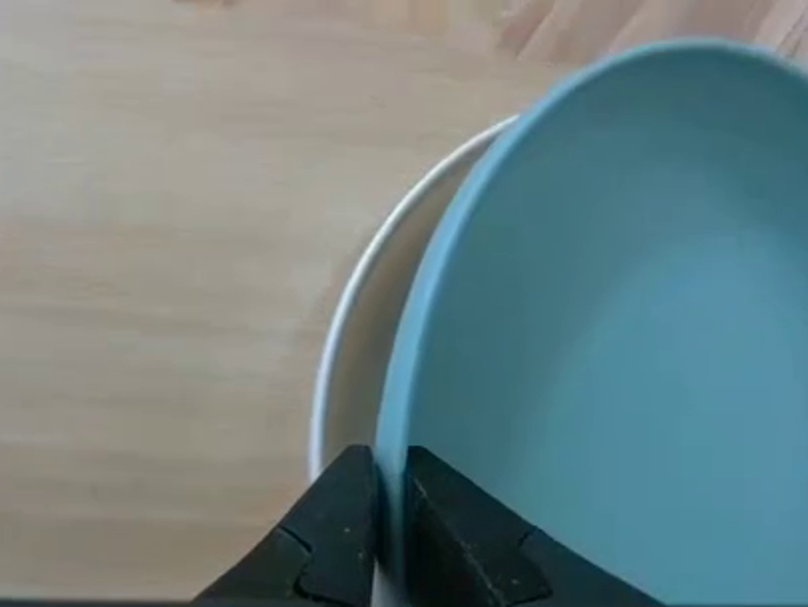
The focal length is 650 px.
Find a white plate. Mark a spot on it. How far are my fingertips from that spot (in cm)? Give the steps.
Where the fingertips would meet: pixel (394, 476), depth ≈ 11.0 cm
White plate: pixel (345, 379), depth ≈ 15.9 cm
Forward = object depth − fingertip depth = 15.9 − 11.0 = 4.9 cm
Right of the fingertips ≈ -0.7 cm
Down from the fingertips ≈ -1.5 cm
Distance = √(forward² + right² + down²) = √(4.9² + (-0.7)² + (-1.5)²) = 5.2 cm
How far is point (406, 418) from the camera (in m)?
0.104
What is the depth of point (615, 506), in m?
0.149
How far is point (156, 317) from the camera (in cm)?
15.1
